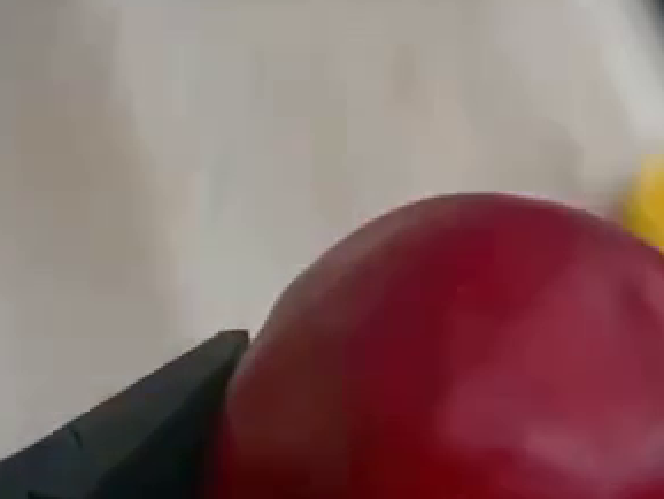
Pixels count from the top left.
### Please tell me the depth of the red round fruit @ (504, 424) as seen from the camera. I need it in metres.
Around 0.063 m

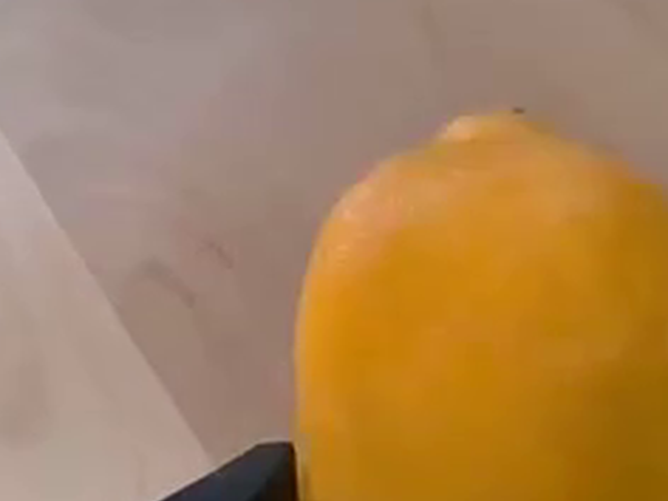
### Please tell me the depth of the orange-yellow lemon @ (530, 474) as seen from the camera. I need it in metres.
Around 0.079 m

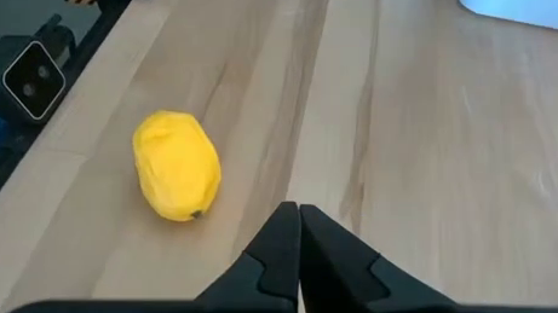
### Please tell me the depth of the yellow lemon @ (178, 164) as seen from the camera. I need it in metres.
Around 0.212 m

